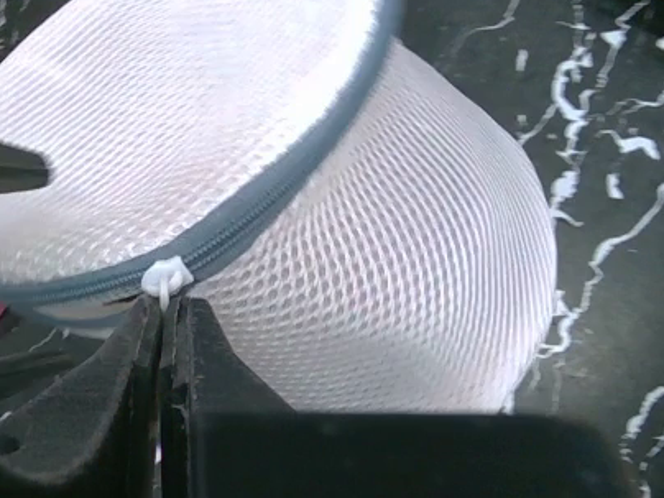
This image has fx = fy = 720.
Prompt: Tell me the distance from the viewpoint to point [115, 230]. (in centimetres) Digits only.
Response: 16.0

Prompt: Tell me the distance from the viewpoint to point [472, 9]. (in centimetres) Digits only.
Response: 34.7

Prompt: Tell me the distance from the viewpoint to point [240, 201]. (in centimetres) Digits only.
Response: 15.3

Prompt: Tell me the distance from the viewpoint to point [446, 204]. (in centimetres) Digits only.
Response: 19.4

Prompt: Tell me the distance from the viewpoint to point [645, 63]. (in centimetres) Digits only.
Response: 33.7

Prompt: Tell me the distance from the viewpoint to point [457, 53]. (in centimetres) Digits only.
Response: 34.6

